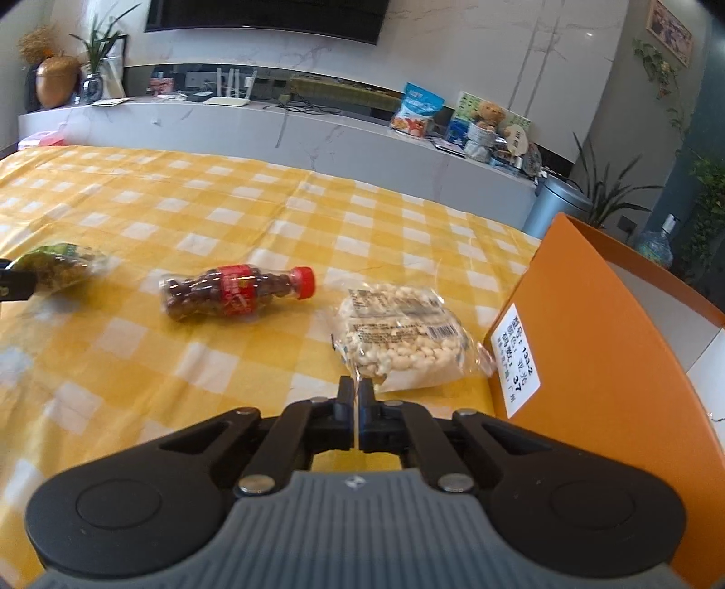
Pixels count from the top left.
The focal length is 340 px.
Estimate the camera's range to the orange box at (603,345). 11.6cm
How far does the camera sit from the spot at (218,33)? 114.7cm
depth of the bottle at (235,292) 18.6cm
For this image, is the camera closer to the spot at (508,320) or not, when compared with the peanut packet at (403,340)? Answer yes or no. No
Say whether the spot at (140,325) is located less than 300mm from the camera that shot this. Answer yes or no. Yes
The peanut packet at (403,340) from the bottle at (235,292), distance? 9.7cm
